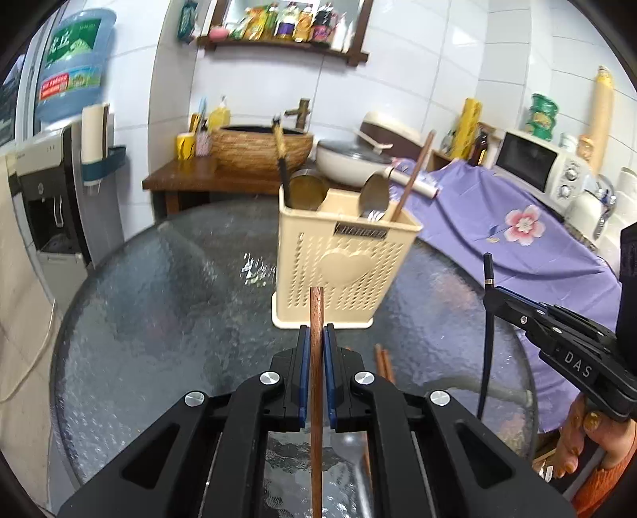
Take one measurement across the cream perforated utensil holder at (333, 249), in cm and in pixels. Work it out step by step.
True size ≈ 17.0 cm
Opposite edges: (343, 328), (351, 192)
Apparent size = √((351 - 343)² + (328 - 192)²) = 136 px
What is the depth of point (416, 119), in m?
1.047
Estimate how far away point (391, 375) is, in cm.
26.0
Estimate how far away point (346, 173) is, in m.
0.765
